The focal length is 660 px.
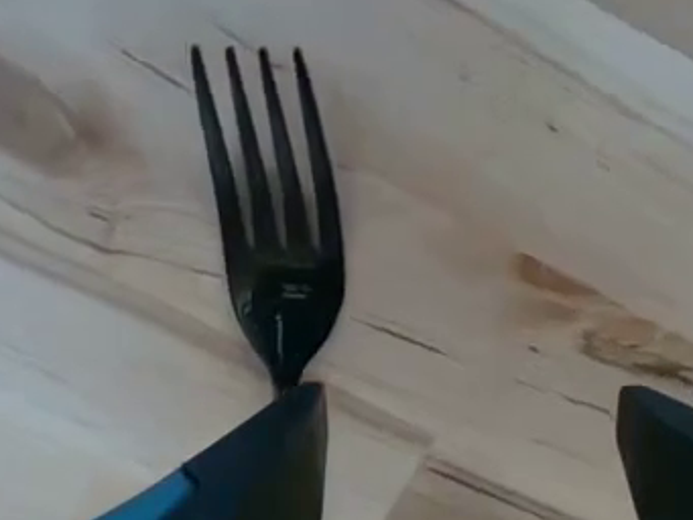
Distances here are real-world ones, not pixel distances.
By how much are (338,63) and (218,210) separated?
0.121 ft

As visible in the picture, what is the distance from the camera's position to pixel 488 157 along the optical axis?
12.1 cm

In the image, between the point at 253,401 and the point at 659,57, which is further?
the point at 253,401

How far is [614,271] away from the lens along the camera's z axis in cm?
12.2

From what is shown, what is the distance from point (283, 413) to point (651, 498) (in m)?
0.052

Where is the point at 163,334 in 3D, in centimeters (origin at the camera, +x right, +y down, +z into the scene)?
(-3.8, 1.6, 14.4)

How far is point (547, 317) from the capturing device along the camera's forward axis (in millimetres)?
126

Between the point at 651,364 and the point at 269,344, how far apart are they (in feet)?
0.255

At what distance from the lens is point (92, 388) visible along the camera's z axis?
151 mm

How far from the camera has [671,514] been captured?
0.262 feet

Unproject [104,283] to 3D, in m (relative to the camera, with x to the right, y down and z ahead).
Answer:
(-0.050, 0.005, 0.144)

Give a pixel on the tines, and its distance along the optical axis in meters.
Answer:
[269, 216], 0.133 meters

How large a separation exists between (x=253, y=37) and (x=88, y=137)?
0.039 meters

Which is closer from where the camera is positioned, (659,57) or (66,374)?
(659,57)

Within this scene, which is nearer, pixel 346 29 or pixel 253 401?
pixel 346 29

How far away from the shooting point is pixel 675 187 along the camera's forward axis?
116 millimetres

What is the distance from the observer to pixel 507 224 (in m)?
0.124

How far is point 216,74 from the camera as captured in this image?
0.128 meters
